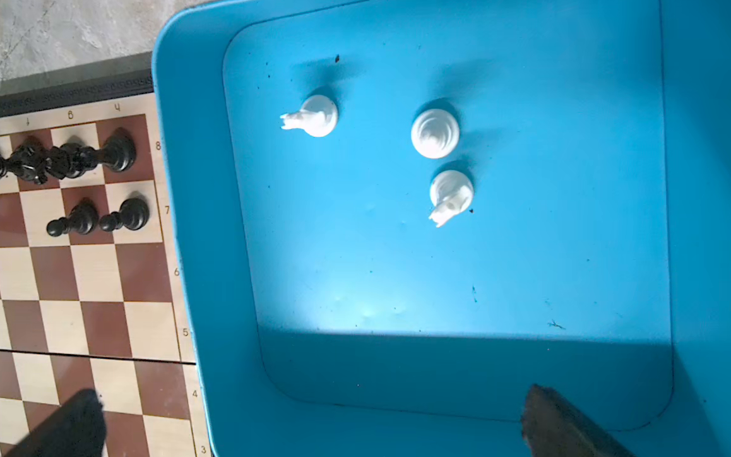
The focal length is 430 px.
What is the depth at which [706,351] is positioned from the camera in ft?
0.55

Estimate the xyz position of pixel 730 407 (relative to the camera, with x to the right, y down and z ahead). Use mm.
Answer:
(112, 51, 157)

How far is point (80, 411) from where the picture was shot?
8.5 centimetres

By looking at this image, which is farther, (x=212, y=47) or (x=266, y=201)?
(x=266, y=201)

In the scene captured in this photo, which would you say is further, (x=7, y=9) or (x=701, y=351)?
(x=7, y=9)

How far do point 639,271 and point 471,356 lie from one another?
75 mm

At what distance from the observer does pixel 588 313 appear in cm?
19.7

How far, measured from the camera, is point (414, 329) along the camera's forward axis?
21.4 cm

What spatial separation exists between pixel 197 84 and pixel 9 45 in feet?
0.50

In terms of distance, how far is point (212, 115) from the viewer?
18.6cm

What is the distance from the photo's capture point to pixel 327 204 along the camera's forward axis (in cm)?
20.5

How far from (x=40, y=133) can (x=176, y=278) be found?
0.356 ft

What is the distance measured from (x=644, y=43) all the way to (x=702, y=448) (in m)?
0.14

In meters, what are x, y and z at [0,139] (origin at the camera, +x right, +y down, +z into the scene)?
(-0.209, -0.047, 0.216)

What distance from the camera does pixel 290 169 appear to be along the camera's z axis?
20.4 centimetres

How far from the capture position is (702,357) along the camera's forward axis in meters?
0.17

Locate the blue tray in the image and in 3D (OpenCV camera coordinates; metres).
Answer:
(712, 190), at (0.107, -0.013, 0.149)

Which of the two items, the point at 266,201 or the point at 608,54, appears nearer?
the point at 608,54
